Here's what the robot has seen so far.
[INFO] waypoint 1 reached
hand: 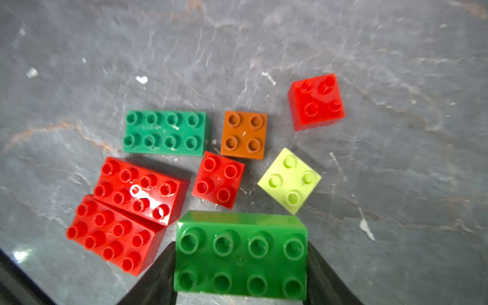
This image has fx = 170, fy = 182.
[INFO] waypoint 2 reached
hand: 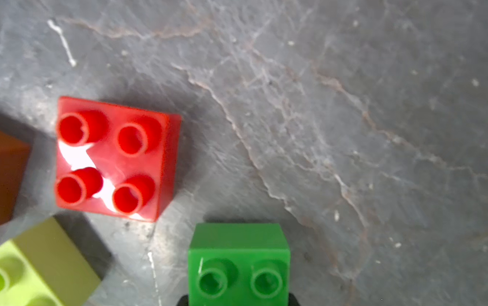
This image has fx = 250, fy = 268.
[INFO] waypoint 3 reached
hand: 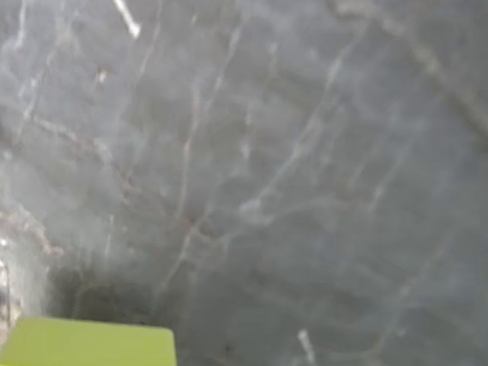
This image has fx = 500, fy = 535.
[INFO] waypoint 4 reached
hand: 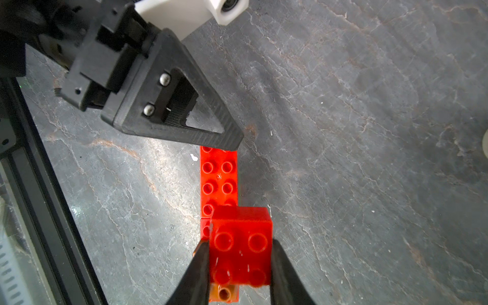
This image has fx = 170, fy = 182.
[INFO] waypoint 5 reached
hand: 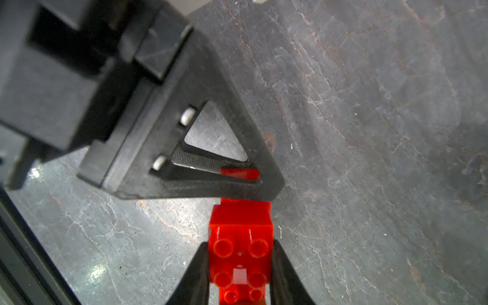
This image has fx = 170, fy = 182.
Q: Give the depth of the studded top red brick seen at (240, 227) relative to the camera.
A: Approximately 0.083 meters
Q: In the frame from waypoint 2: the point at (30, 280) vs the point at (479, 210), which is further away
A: The point at (479, 210)
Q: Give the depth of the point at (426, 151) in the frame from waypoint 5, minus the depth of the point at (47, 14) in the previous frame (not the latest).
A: 0.072 meters
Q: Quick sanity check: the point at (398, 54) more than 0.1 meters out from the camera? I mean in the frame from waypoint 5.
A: Yep
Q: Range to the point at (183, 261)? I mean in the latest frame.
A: Approximately 0.196 meters
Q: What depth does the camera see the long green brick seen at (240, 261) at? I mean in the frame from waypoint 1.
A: Approximately 0.079 meters
